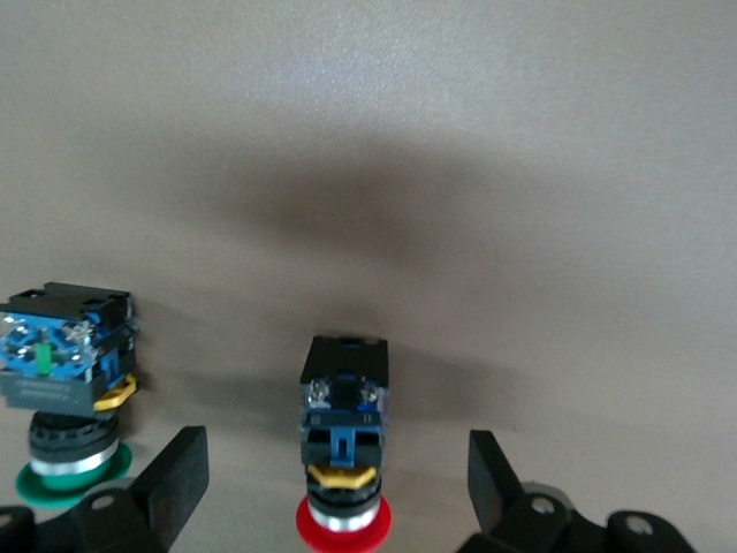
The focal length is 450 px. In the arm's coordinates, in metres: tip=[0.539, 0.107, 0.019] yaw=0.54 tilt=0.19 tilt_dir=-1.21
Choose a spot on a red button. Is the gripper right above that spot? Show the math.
Red button: pixel (342, 462)
Where the gripper would land: (342, 440)
Gap right in the picture ~ 0.001 m
Gap up in the picture ~ 0.000 m
Picture right, in the arm's axes = (cos(yaw), sin(yaw)) = (cos(0.54), sin(0.54)) = (0.858, 0.514)
Picture up, in the arm's axes = (-sin(yaw), cos(yaw)) = (-0.514, 0.858)
Move = gap right * picture right + gap up * picture up = 0.001 * (0.858, 0.514) + 0.000 * (-0.514, 0.858) = (0.001, 0.001) m
New position = tip + move = (0.539, 0.107) + (0.001, 0.001) = (0.540, 0.108) m
Length of the move = sqrt(0.001**2 + 0.001**2) = 0.001 m
Lined up (within 0.02 m)? 0.001 < 0.02, so yes
